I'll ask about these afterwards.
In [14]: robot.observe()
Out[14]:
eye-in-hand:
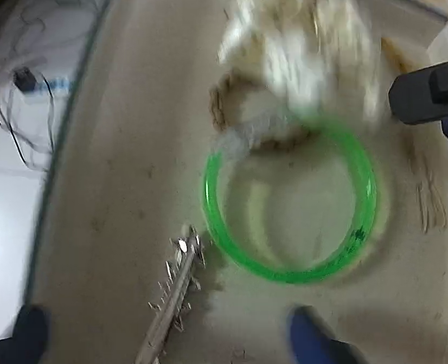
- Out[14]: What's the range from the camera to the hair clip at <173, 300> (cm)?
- I'd estimate 13.0cm.
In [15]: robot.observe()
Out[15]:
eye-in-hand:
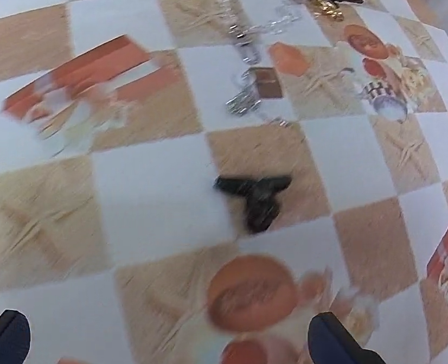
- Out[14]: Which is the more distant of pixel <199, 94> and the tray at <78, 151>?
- Pixel <199, 94> is further away.
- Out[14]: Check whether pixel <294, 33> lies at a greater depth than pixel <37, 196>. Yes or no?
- No
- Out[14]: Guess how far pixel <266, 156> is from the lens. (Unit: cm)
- Somewhere near 15.5cm.
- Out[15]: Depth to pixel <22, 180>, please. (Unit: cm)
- I'd say 15.4cm.
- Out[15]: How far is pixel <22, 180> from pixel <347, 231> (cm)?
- ~19.1cm
